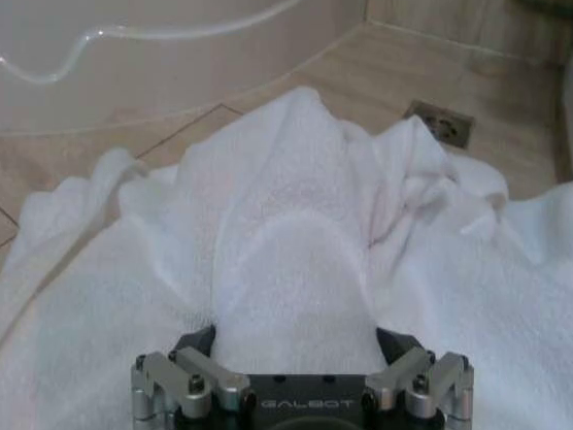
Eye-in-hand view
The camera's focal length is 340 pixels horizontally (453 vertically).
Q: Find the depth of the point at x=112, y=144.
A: About 43.5 cm
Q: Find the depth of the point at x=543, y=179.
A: About 44.4 cm
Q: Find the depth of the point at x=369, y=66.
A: About 68.5 cm
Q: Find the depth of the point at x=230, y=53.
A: About 51.9 cm
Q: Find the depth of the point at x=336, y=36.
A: About 77.0 cm
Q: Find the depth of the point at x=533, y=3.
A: About 69.7 cm
